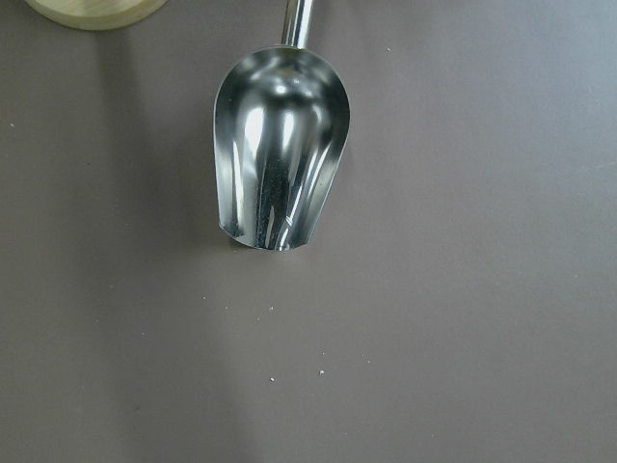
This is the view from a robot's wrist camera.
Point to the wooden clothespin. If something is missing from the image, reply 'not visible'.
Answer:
not visible
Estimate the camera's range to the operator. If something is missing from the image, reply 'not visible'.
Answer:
not visible
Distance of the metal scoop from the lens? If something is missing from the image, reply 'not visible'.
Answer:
approx. 0.33m
